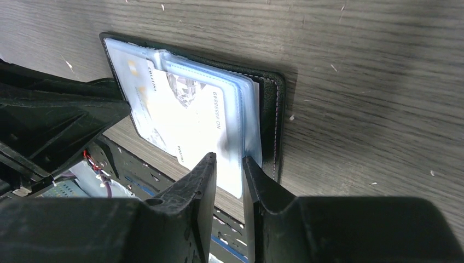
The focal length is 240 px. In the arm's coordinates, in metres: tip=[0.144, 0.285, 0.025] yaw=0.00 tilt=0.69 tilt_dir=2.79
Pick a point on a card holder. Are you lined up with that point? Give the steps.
Card holder: at (271, 80)
Spot straight below the gripper: (229, 158)
Error right in the picture ≈ 0.020 m
Error up in the picture ≈ 0.056 m
Picture right, in the arm's axes = (cos(yaw), sin(yaw)) = (cos(0.00), sin(0.00)) = (1.000, 0.000)
Picture up, in the arm's axes = (-sin(yaw), cos(yaw)) = (0.000, 1.000)
Move = error right * picture right + error up * picture up = 0.020 * (1.000, 0.000) + 0.056 * (0.000, 1.000) = (0.020, 0.056) m
Target = tip + move = (0.144, 0.285) + (0.020, 0.056) = (0.164, 0.341) m
Distance to move = sqrt(0.020^2 + 0.056^2) = 0.059 m
Lined up (within 0.02 m)? 0.059 >= 0.02, so no
